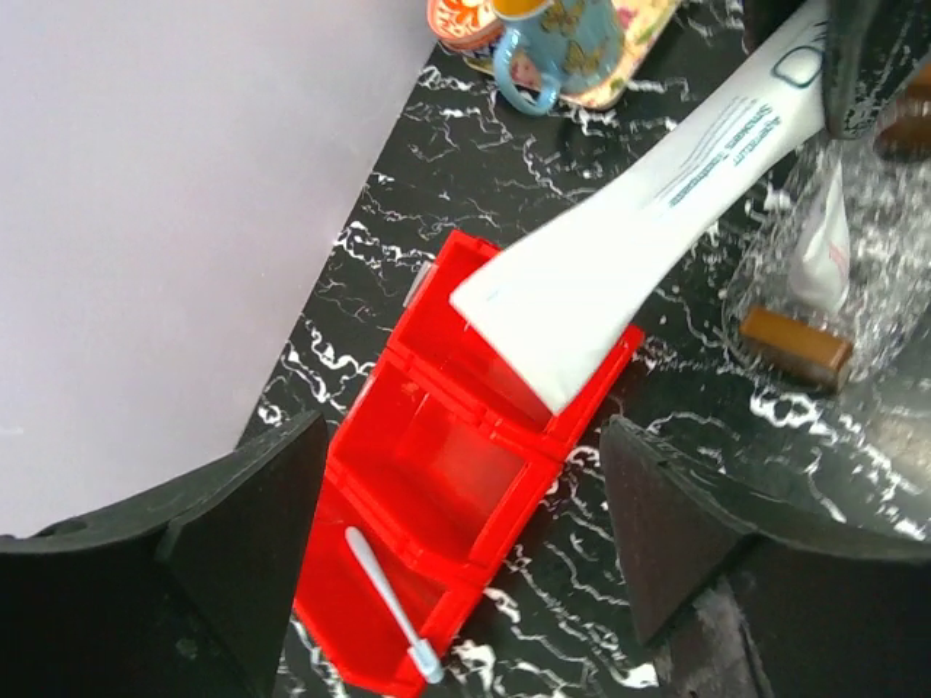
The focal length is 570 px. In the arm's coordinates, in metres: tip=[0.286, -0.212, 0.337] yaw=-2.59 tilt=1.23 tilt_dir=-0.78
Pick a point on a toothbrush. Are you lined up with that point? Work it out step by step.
Toothbrush: at (386, 594)
Where the gripper would land if lowered vertically: (709, 490)
Offset right in the picture ≈ -0.272 m
Offset up in the picture ≈ -0.085 m
Picture right, in the arm's axes = (cos(yaw), sin(yaw)) = (cos(-2.59), sin(-2.59)) = (-0.852, -0.524)
Picture up, in the arm's axes = (-sin(yaw), cos(yaw)) = (0.524, -0.852)
Move = offset right × picture right + offset up × picture up = -0.272 × (-0.852, -0.524) + (-0.085) × (0.524, -0.852) = (0.187, 0.215) m
Target = tip + move = (0.286, -0.212) + (0.187, 0.215) = (0.473, 0.003) m
Distance to move = √(0.187² + 0.215²) = 0.285 m
Lined up (within 0.02 m)? 0.285 ≥ 0.02, so no
